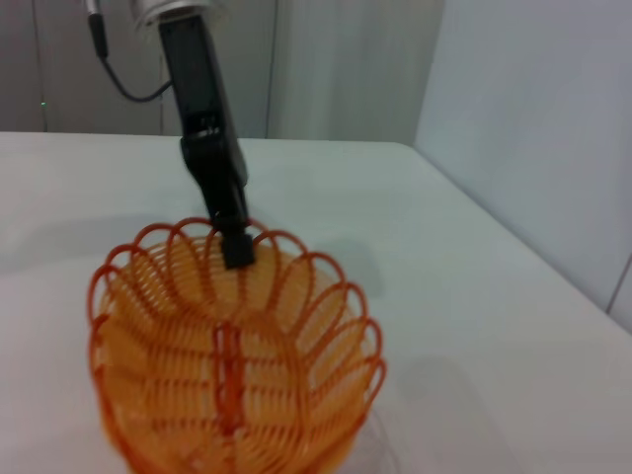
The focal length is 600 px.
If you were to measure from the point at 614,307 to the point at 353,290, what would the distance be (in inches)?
9.62

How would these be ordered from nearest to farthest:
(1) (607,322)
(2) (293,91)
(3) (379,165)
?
(1) (607,322)
(3) (379,165)
(2) (293,91)

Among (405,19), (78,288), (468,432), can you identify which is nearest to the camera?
(468,432)

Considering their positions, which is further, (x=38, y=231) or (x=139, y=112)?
(x=139, y=112)

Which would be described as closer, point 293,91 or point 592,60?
point 592,60

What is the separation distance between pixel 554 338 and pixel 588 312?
67 millimetres

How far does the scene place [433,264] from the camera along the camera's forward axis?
0.575 m

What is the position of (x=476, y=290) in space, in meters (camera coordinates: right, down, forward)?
(0.140, 0.048, 0.546)

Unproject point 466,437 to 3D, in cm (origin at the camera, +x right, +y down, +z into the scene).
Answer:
(9.2, 12.7, 38.4)

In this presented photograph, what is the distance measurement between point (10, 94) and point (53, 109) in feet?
0.376

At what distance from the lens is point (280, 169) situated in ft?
2.357

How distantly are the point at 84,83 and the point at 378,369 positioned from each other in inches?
61.04

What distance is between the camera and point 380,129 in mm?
1201

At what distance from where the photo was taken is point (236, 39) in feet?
5.940

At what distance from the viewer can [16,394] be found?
0.355 meters

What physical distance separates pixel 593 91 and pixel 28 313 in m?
0.514

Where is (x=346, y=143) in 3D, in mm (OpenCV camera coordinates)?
(33, -134, 840)

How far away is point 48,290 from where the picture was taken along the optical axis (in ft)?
1.460

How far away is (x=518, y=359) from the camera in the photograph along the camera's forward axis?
0.466 metres

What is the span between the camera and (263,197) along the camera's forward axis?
641 mm

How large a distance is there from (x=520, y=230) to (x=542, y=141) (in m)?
0.099

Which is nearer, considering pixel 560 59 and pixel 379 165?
pixel 560 59

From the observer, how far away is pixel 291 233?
582mm
